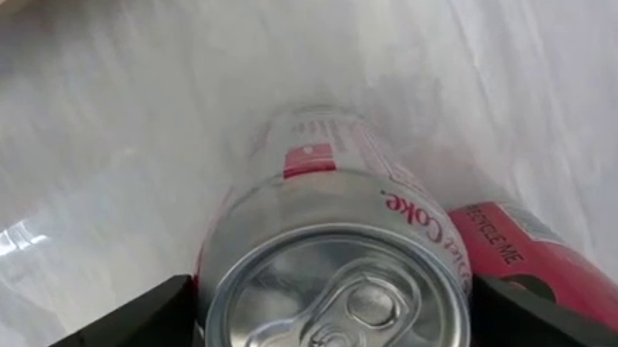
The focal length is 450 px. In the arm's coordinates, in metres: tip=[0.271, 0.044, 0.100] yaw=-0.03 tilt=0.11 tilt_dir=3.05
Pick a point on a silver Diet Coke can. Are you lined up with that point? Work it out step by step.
Silver Diet Coke can: at (335, 324)
Going straight down, the gripper lands at: (332, 301)
Gap right in the image ≈ 0.000 m
Gap up in the image ≈ 0.004 m
Image right, in the arm's axes = (cos(yaw), sin(yaw)) = (cos(-0.03), sin(-0.03)) = (1.000, -0.030)
Image up, in the arm's axes = (-sin(yaw), cos(yaw)) = (0.030, 1.000)
Move = gap right × image right + gap up × image up = 0.000 × (1.000, -0.030) + 0.004 × (0.030, 1.000) = (0.000, 0.004) m
Target = tip + move = (0.271, 0.044) + (0.000, 0.004) = (0.271, 0.048) m
Distance to move = √(0.000² + 0.004²) = 0.004 m
Lined up (within 0.02 m)? 0.004 < 0.02, so yes
